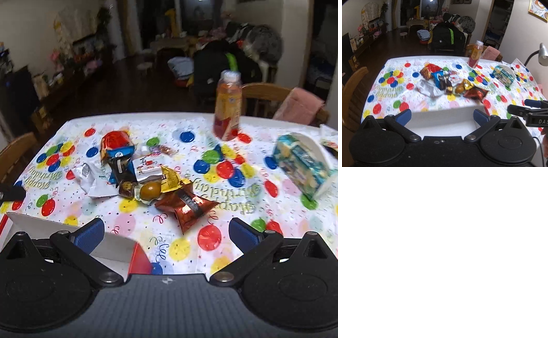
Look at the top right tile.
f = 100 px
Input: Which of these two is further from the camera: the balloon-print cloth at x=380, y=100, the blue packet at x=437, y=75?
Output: Looks like the blue packet.
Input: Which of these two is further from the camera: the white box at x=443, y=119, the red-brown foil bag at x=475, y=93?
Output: Looks like the red-brown foil bag.
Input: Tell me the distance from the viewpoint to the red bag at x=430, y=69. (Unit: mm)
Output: Roughly 467 mm from the viewpoint.
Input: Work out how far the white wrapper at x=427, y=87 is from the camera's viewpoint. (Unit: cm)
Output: I'd estimate 42.5 cm.
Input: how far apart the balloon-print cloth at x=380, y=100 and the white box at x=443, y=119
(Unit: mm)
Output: Straight line: 293 mm.
